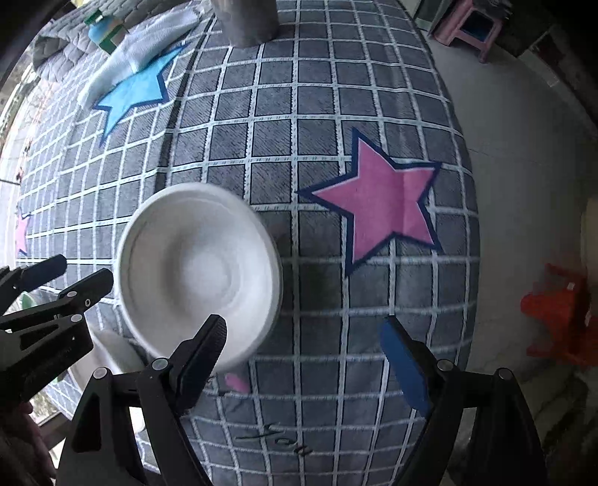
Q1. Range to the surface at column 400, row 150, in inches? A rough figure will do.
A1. ~7 in.

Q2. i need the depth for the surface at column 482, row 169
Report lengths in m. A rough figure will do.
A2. ~0.16 m.

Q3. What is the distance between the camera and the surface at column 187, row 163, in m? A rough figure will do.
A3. ~0.17 m.

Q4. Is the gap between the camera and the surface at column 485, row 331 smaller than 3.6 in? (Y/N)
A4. N.

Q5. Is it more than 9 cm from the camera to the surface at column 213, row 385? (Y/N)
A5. Y.

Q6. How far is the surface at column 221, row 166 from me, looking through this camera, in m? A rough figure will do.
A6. ~0.17 m.

